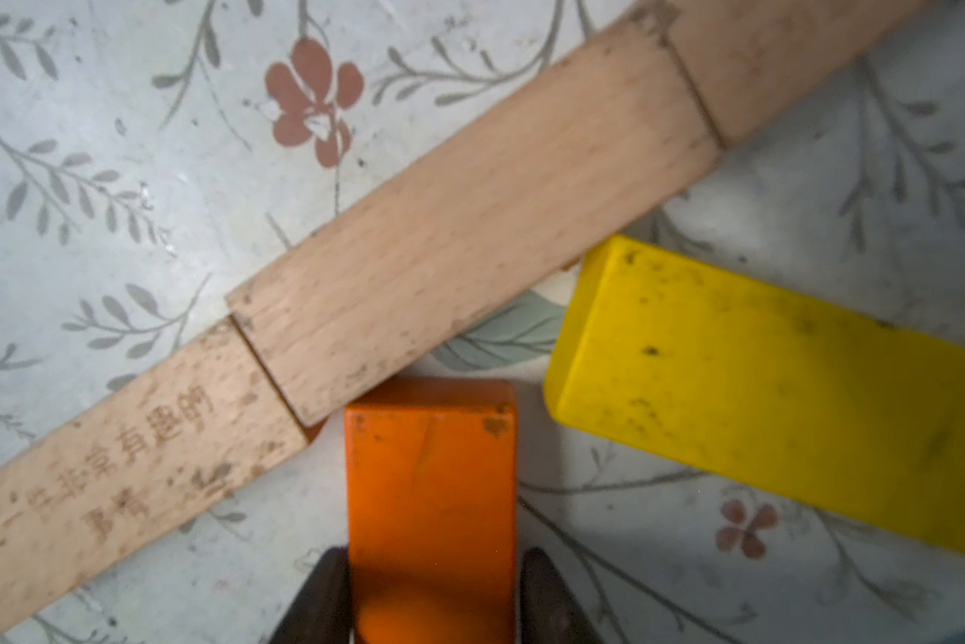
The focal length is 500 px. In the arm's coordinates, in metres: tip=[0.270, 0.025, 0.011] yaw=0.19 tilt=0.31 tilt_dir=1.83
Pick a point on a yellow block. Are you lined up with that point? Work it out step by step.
Yellow block: pixel (826, 413)
Spot straight below the gripper: (441, 578)
Error right in the picture ~ 0.060 m
Error up in the picture ~ 0.036 m
Picture right, in the arm's axes = (cos(yaw), sin(yaw)) = (cos(0.19), sin(0.19)) = (0.982, 0.189)
Picture up, in the arm's axes = (-sin(yaw), cos(yaw)) = (-0.189, 0.982)
Move = error right * picture right + error up * picture up = 0.060 * (0.982, 0.189) + 0.036 * (-0.189, 0.982) = (0.052, 0.047) m
New position = tip + move = (0.270, 0.025) + (0.052, 0.047) = (0.322, 0.072) m
Length of the move = sqrt(0.052**2 + 0.047**2) = 0.070 m
Lined up (within 0.02 m)? 0.070 >= 0.02, so no
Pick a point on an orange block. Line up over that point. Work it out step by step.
Orange block: pixel (433, 475)
Spot straight below the gripper: (441, 578)
Error right in the picture ~ -0.001 m
Error up in the picture ~ 0.025 m
Picture right, in the arm's axes = (cos(yaw), sin(yaw)) = (cos(0.19), sin(0.19)) = (0.982, 0.189)
Picture up, in the arm's axes = (-sin(yaw), cos(yaw)) = (-0.189, 0.982)
Move = error right * picture right + error up * picture up = -0.001 * (0.982, 0.189) + 0.025 * (-0.189, 0.982) = (-0.006, 0.024) m
New position = tip + move = (0.270, 0.025) + (-0.006, 0.024) = (0.264, 0.049) m
Length of the move = sqrt((-0.006)**2 + 0.024**2) = 0.025 m
Lined up before the move (within 0.02 m)? 0.025 >= 0.02, so no
